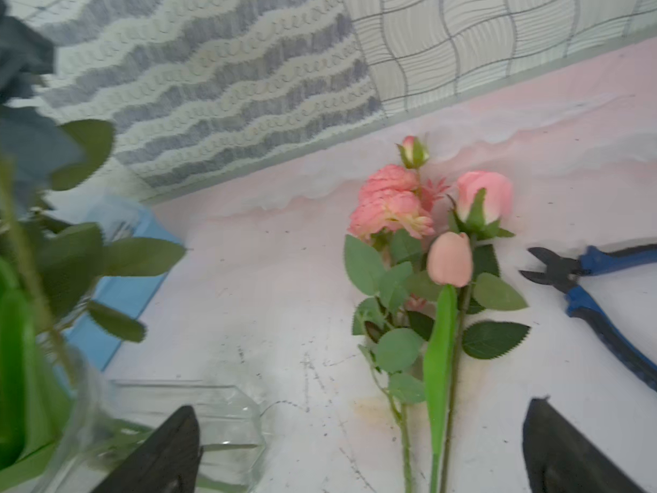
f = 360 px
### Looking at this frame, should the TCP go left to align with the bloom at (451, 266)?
No

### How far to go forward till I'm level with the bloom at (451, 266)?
About 17.9 cm

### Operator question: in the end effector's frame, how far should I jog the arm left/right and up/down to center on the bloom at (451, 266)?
7.5 cm to the right and 7.3 cm down

